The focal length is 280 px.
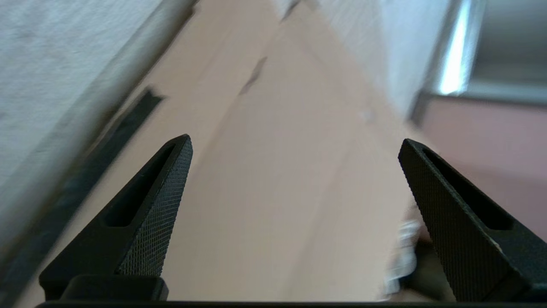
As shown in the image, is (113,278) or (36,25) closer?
(113,278)

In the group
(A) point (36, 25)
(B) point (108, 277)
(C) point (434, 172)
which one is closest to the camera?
(B) point (108, 277)

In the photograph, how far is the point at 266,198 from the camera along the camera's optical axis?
246 mm

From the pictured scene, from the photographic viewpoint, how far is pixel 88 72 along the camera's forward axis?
15.9 centimetres

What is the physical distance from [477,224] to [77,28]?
20.3cm

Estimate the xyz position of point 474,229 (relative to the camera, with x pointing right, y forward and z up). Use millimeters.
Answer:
(55, 75, -20)

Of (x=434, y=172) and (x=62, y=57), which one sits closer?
(x=434, y=172)

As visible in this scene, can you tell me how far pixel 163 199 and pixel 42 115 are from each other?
0.117 m

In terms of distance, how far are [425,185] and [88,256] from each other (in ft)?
0.345

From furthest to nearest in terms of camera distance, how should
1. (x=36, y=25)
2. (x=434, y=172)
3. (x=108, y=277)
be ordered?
(x=36, y=25) > (x=434, y=172) > (x=108, y=277)

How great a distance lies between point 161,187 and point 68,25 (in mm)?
130

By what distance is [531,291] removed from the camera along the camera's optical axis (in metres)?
0.061

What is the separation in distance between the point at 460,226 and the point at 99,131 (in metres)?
0.184

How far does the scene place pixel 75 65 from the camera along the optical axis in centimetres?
15.5

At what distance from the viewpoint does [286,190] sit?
0.840 ft

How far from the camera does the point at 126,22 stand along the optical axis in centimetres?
16.7

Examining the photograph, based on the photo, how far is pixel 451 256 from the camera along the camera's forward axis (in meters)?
0.085

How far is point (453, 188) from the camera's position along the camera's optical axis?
0.292ft

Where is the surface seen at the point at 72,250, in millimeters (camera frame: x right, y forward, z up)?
(-46, 63, -21)

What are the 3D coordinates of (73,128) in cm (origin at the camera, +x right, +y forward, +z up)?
(-11.3, 15.5, 1.6)

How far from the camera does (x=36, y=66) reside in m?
0.144
